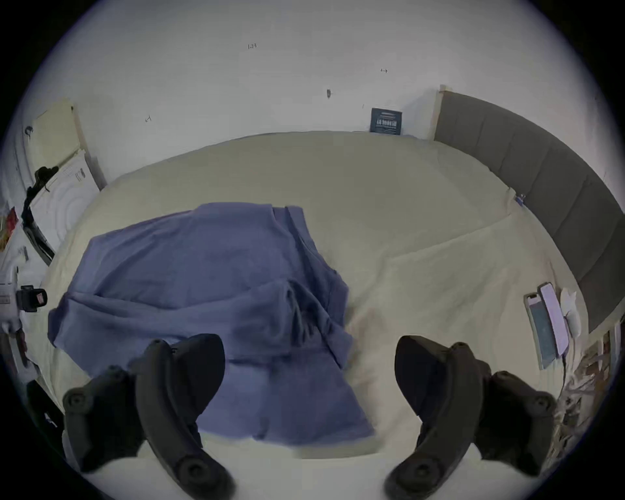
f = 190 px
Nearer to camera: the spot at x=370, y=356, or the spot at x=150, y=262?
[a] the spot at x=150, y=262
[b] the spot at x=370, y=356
[b]
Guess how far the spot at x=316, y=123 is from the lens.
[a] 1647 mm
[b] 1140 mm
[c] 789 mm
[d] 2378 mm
[c]
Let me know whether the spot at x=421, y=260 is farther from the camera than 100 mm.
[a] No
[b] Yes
[b]
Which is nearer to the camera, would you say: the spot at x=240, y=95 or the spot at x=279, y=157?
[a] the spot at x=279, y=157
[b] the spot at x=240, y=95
[a]
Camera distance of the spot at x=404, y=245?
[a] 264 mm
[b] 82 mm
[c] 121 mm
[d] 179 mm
[a]
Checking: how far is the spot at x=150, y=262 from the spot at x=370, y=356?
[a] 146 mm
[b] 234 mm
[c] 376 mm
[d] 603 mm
[c]
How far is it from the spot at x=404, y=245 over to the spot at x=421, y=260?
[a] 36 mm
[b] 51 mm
[a]
